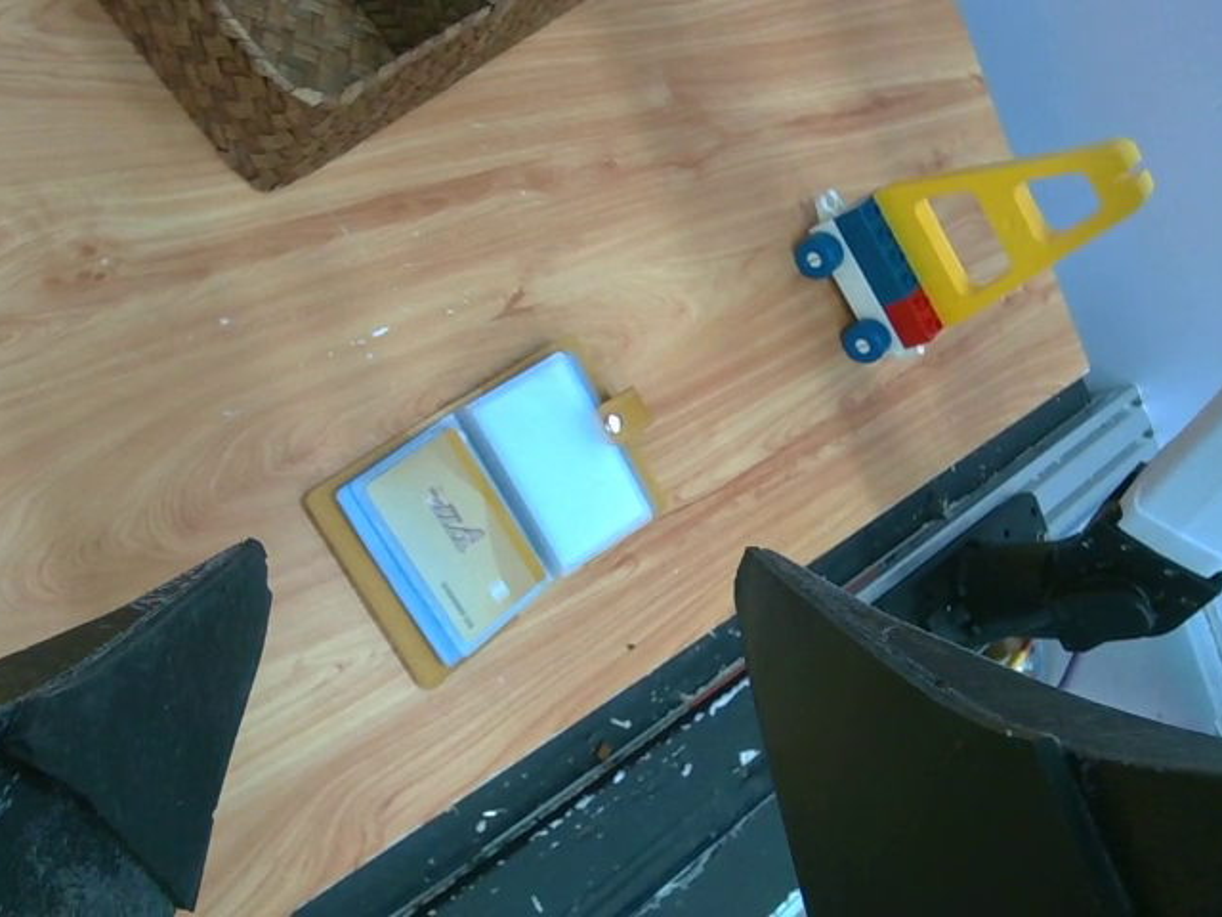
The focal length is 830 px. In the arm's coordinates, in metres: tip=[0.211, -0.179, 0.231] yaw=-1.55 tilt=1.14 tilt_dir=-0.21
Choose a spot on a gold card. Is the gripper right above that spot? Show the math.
Gold card: at (436, 497)
Spot straight below the gripper: (263, 599)
Error right in the picture ≈ 0.072 m
Error up in the picture ≈ 0.048 m
Picture right, in the arm's axes = (cos(yaw), sin(yaw)) = (cos(-1.55), sin(-1.55)) = (0.021, -1.000)
Picture up, in the arm's axes = (-sin(yaw), cos(yaw)) = (1.000, 0.021)
Move = error right * picture right + error up * picture up = 0.072 * (0.021, -1.000) + 0.048 * (1.000, 0.021) = (0.050, -0.071) m
Goal = tip + move = (0.211, -0.179) + (0.050, -0.071) = (0.261, -0.250) m
Distance to move = sqrt(0.050^2 + (-0.071)^2) = 0.087 m
Lined up (within 0.02 m)? 0.087 >= 0.02, so no
